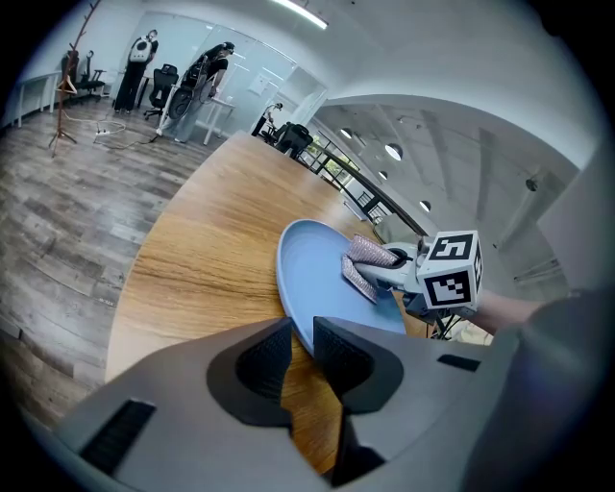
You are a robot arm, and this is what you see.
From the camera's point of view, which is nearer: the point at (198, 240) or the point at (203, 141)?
point at (198, 240)

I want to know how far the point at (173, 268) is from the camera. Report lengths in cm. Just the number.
9.6

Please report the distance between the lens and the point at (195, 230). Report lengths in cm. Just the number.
13.2

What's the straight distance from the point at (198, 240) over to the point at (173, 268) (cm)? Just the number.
4.0

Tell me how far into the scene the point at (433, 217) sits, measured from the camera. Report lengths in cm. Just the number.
474.8

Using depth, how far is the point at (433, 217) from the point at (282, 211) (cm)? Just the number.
704.3

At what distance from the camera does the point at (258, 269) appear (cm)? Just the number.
15.4

